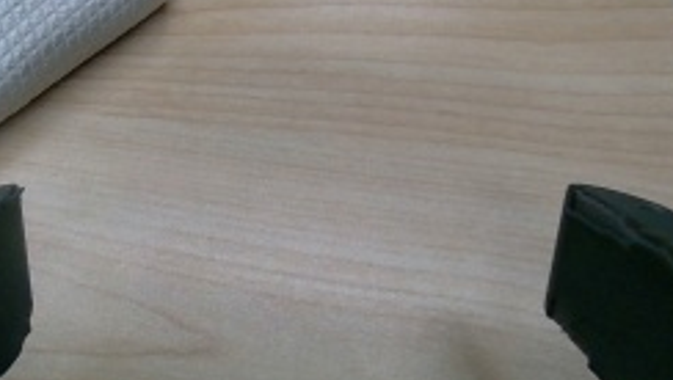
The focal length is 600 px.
Is the point at <348, 50> located more distant from the camera compared to the point at <544, 373>?
(1) No
(2) Yes

2

Is the point at <216, 351> located more distant from the camera compared to the point at <583, 111>?
(1) No
(2) Yes

1

Does the gap between the lens and the point at <108, 194> exceed 5 centimeters?
(1) Yes
(2) No

1

Depth of the point at <230, 128> from the viewer?
(1) 27.7 centimeters
(2) 13.4 centimeters

2

What's the range from the camera to the point at <390, 202>?
(1) 7.6 centimeters
(2) 4.4 centimeters
(3) 13.1 centimeters
(4) 22.5 centimeters

3

